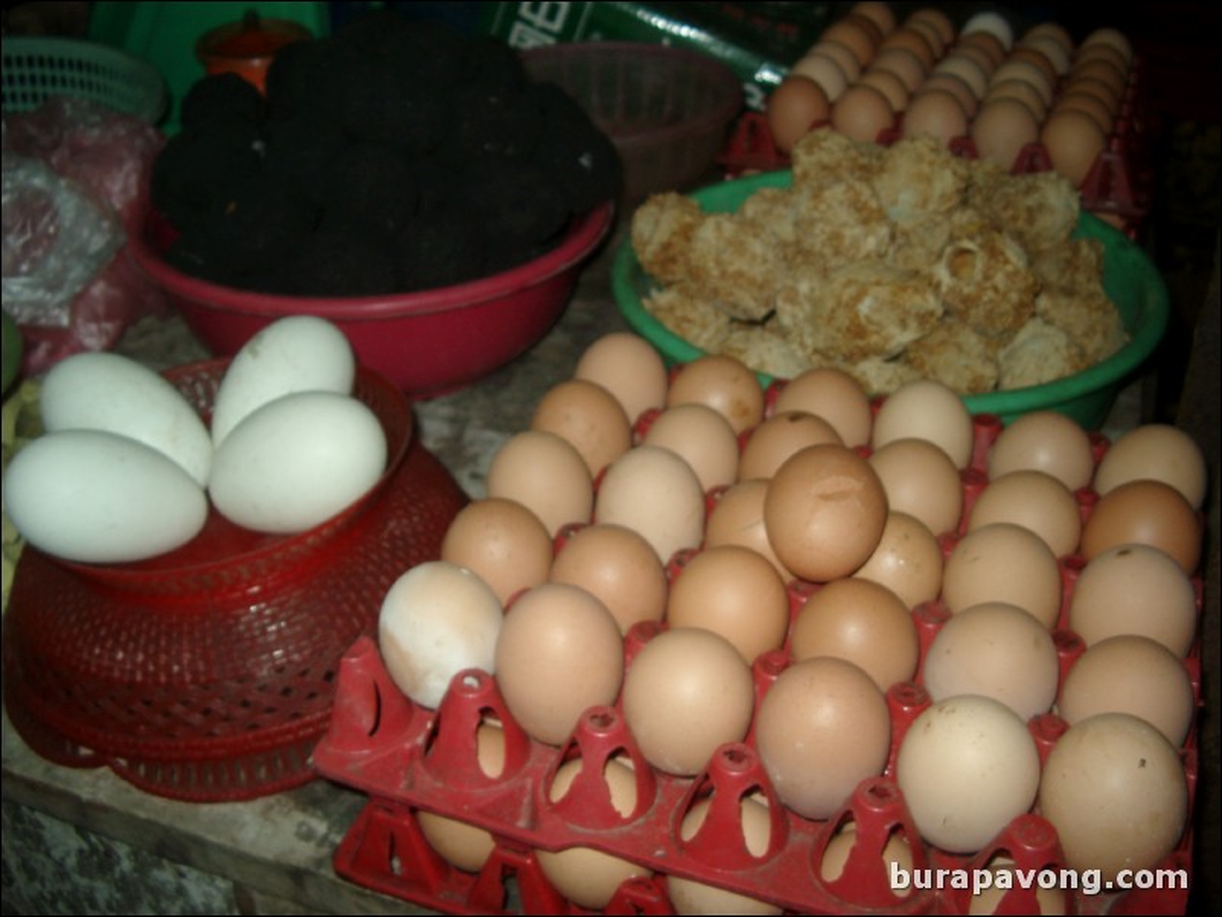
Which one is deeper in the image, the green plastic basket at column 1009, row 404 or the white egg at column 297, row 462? The green plastic basket is more distant.
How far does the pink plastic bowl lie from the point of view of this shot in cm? Somewhere near 74.2 centimeters.
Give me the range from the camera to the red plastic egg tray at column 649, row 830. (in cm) About 53.4 centimeters from the camera.
